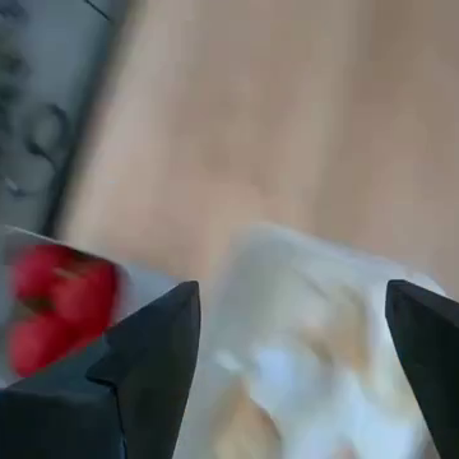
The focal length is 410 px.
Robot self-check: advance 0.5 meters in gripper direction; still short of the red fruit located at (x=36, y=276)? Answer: no
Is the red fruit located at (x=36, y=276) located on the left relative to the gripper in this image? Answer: yes
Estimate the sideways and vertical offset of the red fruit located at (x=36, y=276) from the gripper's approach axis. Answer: left by 0.212 meters, down by 0.112 meters
